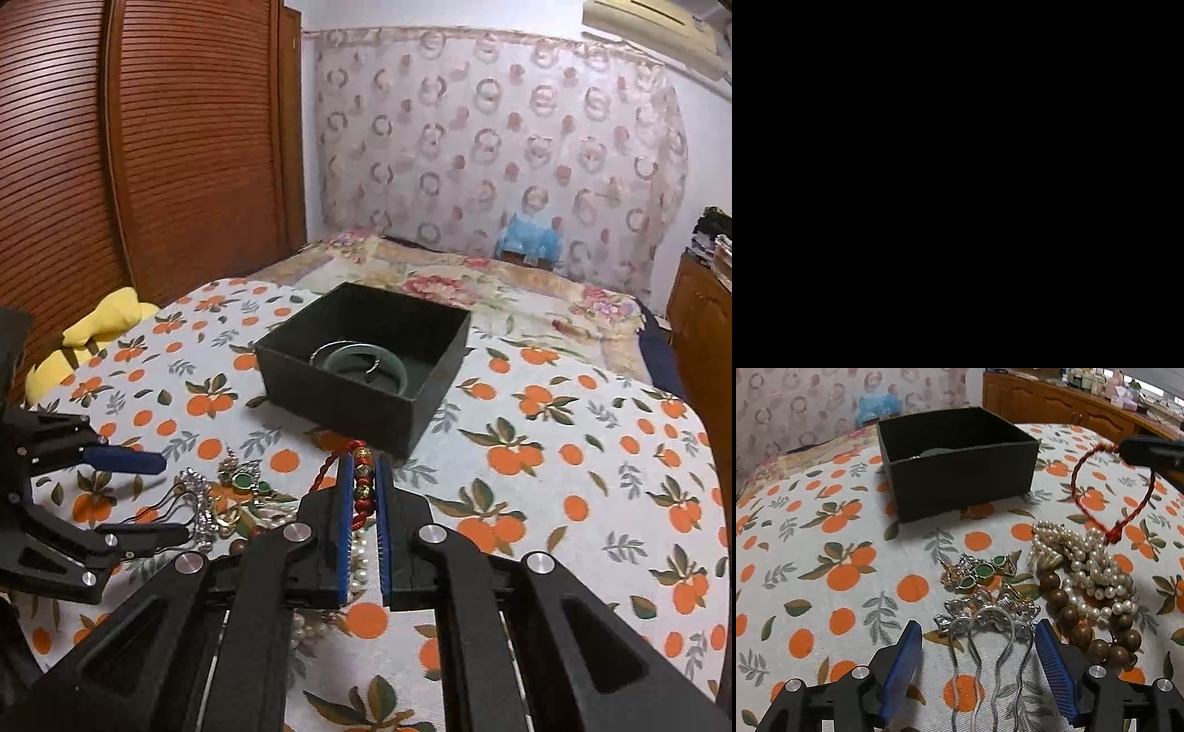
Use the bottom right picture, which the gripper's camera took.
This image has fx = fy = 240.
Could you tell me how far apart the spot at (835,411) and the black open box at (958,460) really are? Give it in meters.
2.01

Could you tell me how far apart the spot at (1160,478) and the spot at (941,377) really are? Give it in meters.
2.02

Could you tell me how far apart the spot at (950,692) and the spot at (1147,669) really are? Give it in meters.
0.13

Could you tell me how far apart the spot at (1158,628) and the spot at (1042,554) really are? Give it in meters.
0.11

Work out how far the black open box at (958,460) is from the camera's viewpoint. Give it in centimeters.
17

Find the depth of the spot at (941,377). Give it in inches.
67

